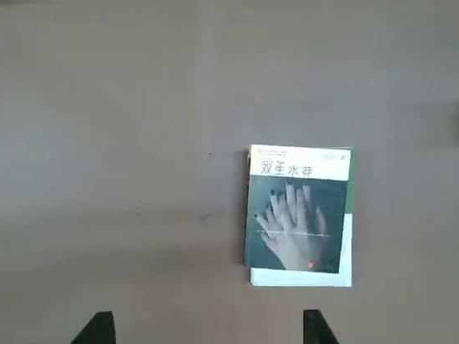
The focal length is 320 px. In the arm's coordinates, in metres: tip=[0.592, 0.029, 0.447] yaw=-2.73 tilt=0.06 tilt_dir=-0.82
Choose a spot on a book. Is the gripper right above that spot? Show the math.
Book: at (300, 186)
Where the gripper would land: (230, 214)
Gap right in the image ≈ 0.120 m
Gap up in the image ≈ 0.051 m
Image right, in the arm's axes = (cos(yaw), sin(yaw)) = (cos(-2.73), sin(-2.73)) = (-0.916, -0.400)
Image up, in the arm's axes = (-sin(yaw), cos(yaw)) = (0.400, -0.916)
Move = gap right × image right + gap up × image up = 0.120 × (-0.916, -0.400) + 0.051 × (0.400, -0.916) = (-0.090, -0.095) m
New position = tip + move = (0.592, 0.029) + (-0.090, -0.095) = (0.502, -0.066) m
Distance to move = √((-0.090)² + (-0.095)²) = 0.131 m
Lined up (within 0.02 m)? 0.131 ≥ 0.02, so no
